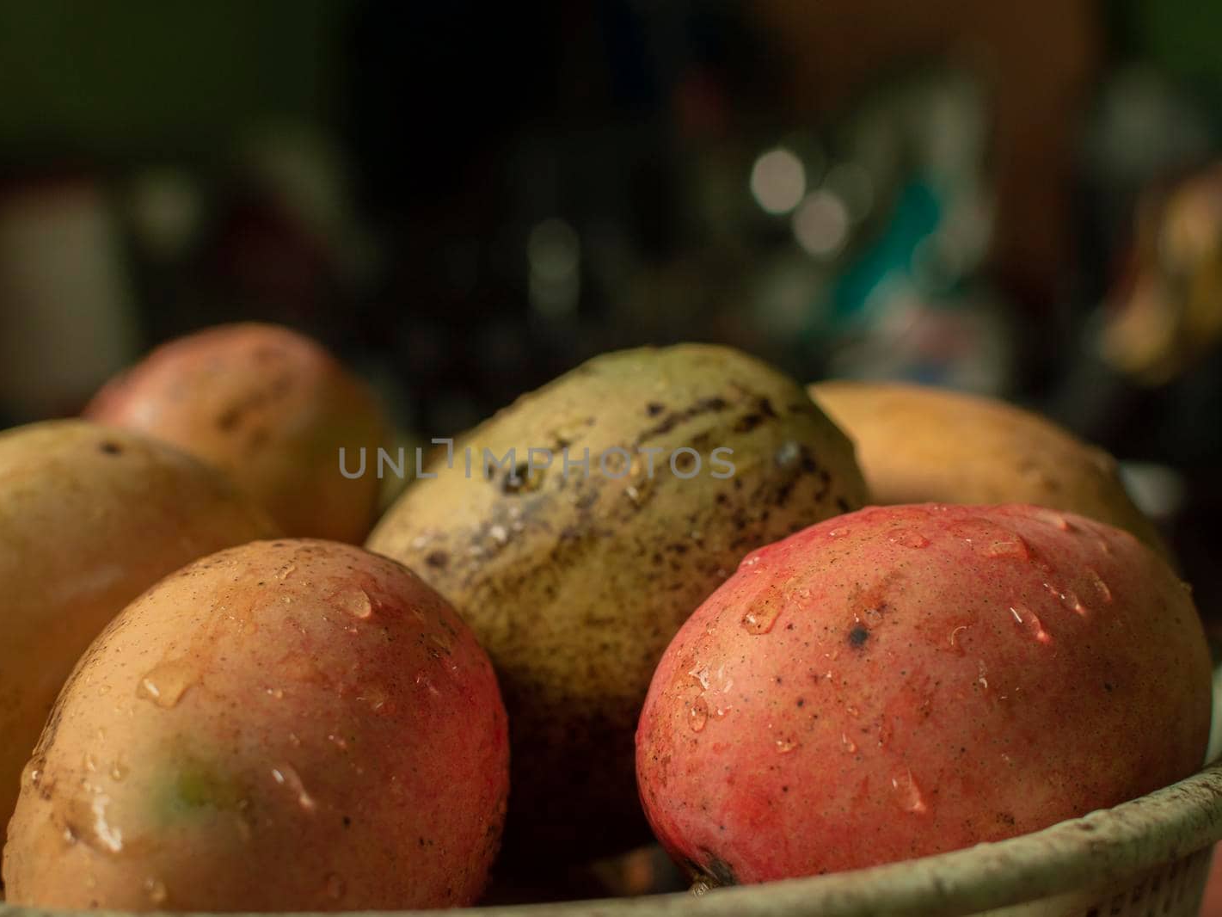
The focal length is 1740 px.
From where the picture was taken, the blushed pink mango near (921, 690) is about 31 centimetres away.
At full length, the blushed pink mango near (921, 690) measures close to 10 centimetres.
